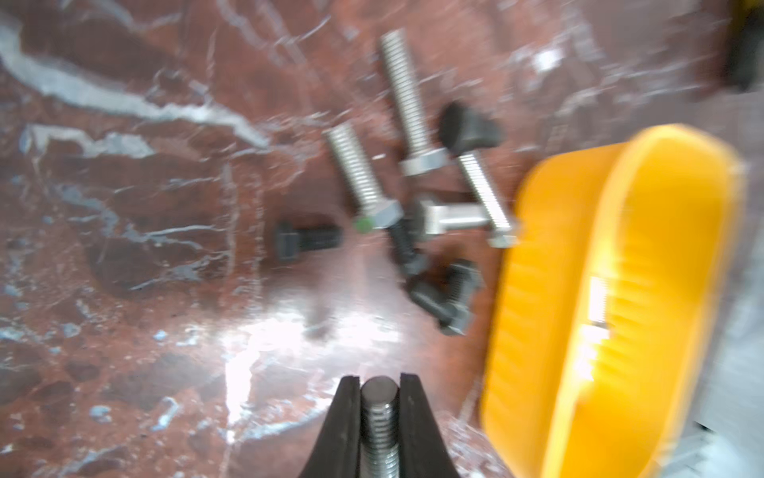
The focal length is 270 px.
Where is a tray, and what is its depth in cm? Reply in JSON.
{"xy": [558, 289], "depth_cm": 15.1}
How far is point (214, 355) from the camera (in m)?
0.131
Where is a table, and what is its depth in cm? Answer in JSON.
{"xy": [124, 269], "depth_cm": 11.2}
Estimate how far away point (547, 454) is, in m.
0.148
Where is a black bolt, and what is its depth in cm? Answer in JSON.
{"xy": [308, 242], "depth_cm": 12.9}
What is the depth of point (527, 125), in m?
0.188
